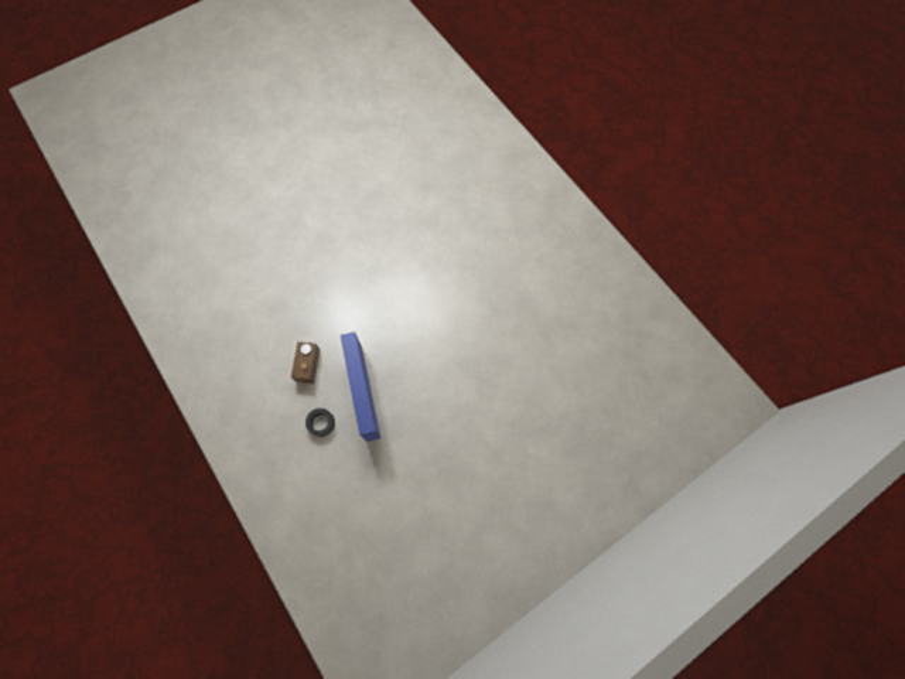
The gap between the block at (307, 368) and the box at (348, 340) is 52 mm.
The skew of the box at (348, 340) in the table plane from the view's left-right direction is 76 deg.
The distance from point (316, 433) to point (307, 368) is 119 mm.
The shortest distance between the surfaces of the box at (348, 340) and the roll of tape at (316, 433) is 48 mm.
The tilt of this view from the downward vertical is 19 deg.
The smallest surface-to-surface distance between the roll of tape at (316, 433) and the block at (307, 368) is 52 mm.
